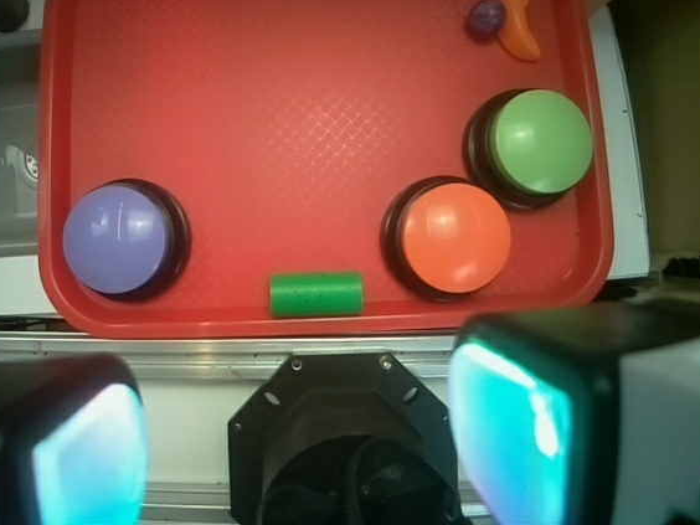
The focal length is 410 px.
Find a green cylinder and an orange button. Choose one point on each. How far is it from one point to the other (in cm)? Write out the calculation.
Green cylinder: at (315, 294), depth ≈ 27.0 cm
Orange button: at (456, 237), depth ≈ 26.2 cm
Difference in the image plane ≈ 9.8 cm
Depth difference = 27.0 - 26.2 = 0.8 cm
Straight-line distance = sqrt(difference in the image plane^2 + depth difference^2) = sqrt(9.8^2 + 0.8^2) = 9.8 cm
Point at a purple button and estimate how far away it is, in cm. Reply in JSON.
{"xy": [122, 240], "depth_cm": 25.9}
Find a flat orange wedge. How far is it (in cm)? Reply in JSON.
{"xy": [520, 30], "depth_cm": 29.3}
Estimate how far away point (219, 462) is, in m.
0.278
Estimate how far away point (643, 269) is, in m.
0.302
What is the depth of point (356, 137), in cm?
30.0
